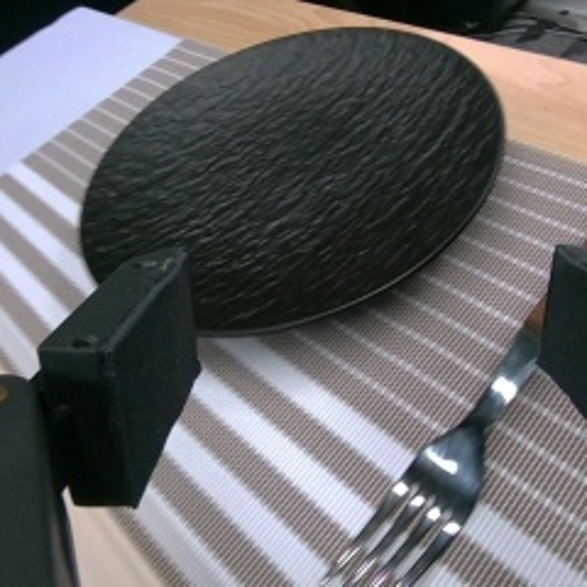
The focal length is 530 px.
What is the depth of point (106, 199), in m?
0.27
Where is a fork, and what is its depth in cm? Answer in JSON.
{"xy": [414, 527], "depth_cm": 16.7}
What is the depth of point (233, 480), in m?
0.19
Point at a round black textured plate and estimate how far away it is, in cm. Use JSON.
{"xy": [302, 165], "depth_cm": 26.8}
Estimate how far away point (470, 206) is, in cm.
20.6
